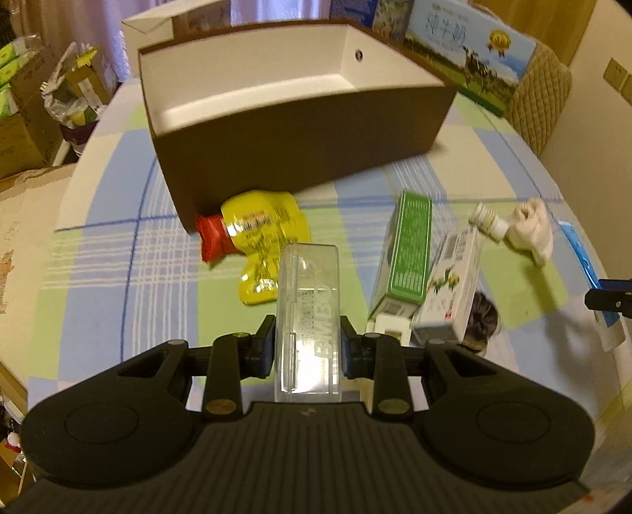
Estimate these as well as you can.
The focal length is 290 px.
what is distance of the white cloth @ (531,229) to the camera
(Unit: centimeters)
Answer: Close to 27.3 cm.
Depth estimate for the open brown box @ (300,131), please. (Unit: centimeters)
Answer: Its depth is about 23.9 cm.
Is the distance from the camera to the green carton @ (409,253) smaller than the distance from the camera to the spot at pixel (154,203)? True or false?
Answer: true
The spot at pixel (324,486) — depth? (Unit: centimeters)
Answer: Its depth is about 3.8 cm.
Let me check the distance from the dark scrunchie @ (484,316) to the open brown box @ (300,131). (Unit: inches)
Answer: It comes to 9.1 in.
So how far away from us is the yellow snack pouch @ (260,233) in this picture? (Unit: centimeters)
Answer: Close to 26.1 cm.
